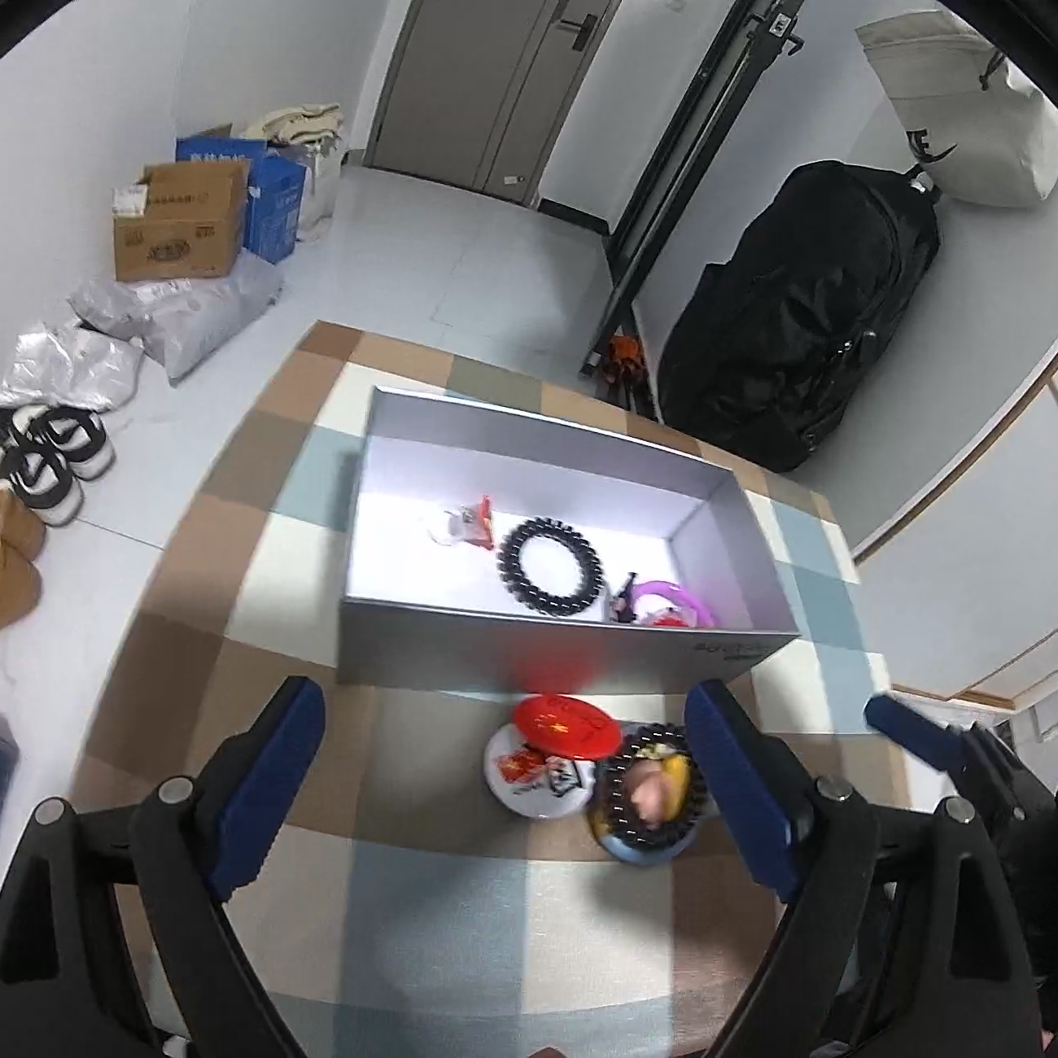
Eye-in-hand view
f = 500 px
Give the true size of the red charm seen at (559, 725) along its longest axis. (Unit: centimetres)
4.2
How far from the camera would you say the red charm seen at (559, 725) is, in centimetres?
17.8
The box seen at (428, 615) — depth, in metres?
0.138
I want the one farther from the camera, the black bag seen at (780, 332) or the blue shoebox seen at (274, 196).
blue shoebox
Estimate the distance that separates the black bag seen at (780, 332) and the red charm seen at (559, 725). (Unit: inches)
18.4
